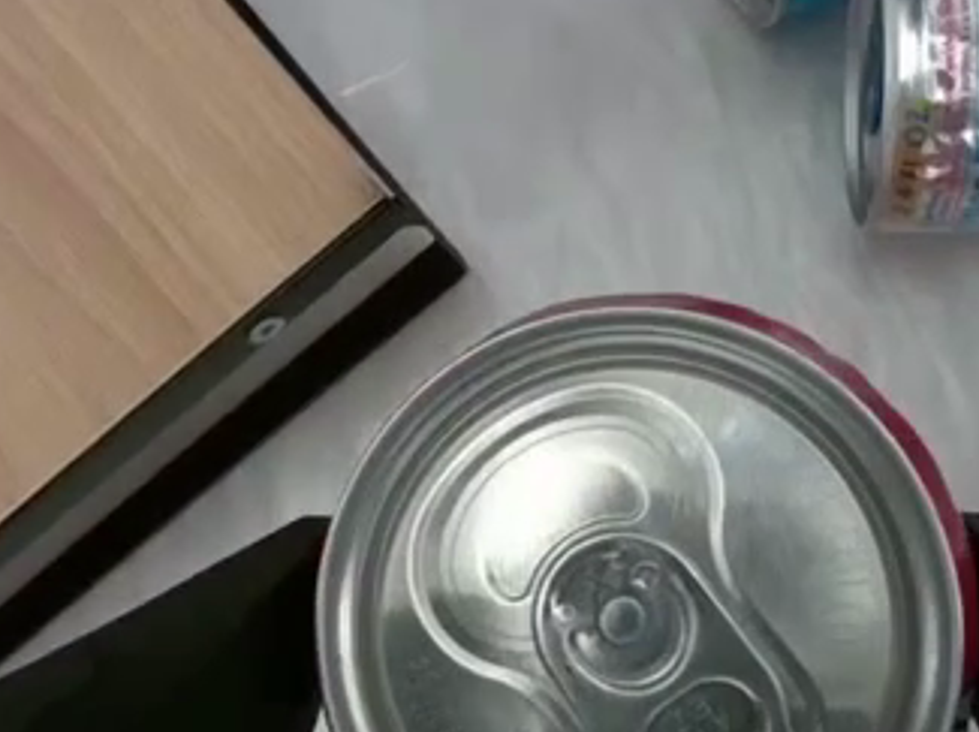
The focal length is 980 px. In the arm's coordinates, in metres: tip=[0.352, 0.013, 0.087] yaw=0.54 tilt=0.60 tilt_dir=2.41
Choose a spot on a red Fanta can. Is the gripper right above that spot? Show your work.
Red Fanta can: at (640, 600)
Where the gripper would land: (629, 557)
Error right in the picture ≈ 0.004 m
Error up in the picture ≈ -0.005 m
Picture right, in the arm's axes = (cos(yaw), sin(yaw)) = (cos(0.54), sin(0.54)) = (0.858, 0.514)
Picture up, in the arm's axes = (-sin(yaw), cos(yaw)) = (-0.514, 0.858)
Move = error right × picture right + error up × picture up = 0.004 × (0.858, 0.514) + (-0.005) × (-0.514, 0.858) = (0.006, -0.002) m
New position = tip + move = (0.352, 0.013) + (0.006, -0.002) = (0.358, 0.011) m
Distance to move = √(0.006² + (-0.002)²) = 0.006 m
Lined up (within 0.02 m)? 0.006 < 0.02, so yes
